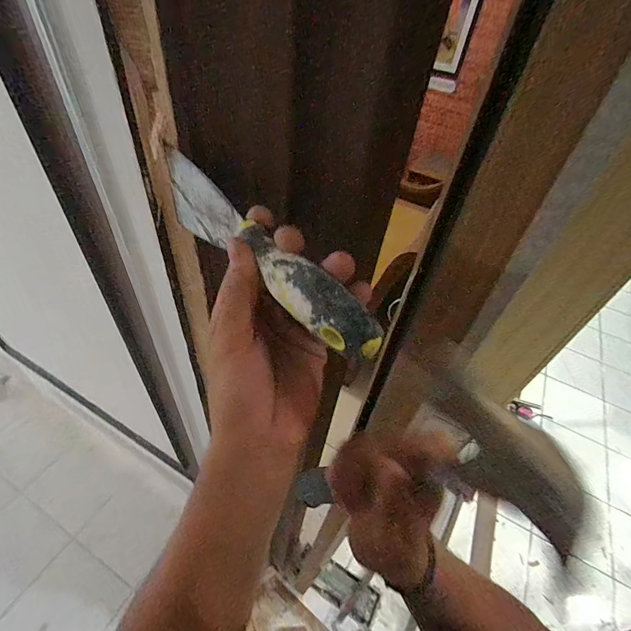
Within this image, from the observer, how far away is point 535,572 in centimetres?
137.9

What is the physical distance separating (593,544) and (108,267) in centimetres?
202.7

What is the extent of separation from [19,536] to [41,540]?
9.4 centimetres

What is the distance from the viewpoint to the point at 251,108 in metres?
0.215

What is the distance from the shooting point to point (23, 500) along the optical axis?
1.408 m

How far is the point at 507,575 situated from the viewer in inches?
54.63

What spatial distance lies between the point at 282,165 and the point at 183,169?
64mm

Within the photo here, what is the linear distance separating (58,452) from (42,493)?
0.156 meters

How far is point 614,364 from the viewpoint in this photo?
2.206 m

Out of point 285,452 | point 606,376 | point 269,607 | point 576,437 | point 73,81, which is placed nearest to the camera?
point 285,452

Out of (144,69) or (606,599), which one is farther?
(606,599)

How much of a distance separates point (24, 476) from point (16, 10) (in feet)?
5.811

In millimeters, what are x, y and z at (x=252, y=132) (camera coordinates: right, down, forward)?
(-40, -116, 223)

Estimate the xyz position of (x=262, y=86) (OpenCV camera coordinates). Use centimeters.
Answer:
(-3.1, -13.5, 20.7)

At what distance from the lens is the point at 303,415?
0.218 meters

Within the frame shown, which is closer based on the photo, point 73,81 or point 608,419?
point 73,81

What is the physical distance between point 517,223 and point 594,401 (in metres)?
2.418

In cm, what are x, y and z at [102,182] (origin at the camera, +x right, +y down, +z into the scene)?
(-21.0, -13.1, 34.5)

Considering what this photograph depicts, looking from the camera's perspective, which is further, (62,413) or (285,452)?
(62,413)

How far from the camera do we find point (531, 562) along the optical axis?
4.567 ft

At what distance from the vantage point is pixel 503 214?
170 mm

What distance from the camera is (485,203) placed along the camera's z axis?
17.6 cm

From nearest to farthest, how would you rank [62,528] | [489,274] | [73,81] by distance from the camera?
1. [489,274]
2. [73,81]
3. [62,528]
